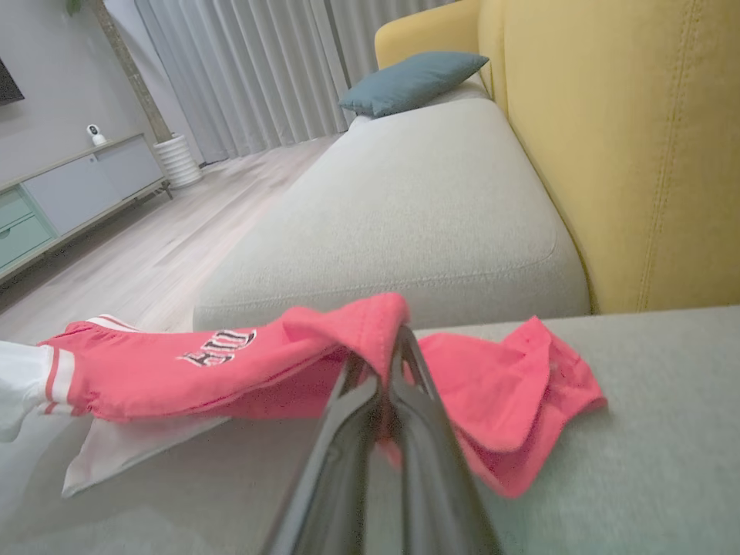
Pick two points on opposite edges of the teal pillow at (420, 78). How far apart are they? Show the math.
Actual size ≈ 51.9 cm
Edge pixels: (350, 109), (476, 54)
Apparent size = √((476 - 350)² + (109 - 54)²) = 137 px
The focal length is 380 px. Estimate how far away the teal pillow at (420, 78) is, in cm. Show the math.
Distance from the camera = focal length · actual size / apparent size = 380 · 51.9 / 137 = 144.0 cm
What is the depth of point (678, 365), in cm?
23.1
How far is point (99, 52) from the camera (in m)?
2.713
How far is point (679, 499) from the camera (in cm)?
16.6
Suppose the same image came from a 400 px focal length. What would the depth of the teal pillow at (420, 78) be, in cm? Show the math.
Distance from the camera = focal length · actual size / apparent size = 400 · 51.9 / 137 = 151.5 cm
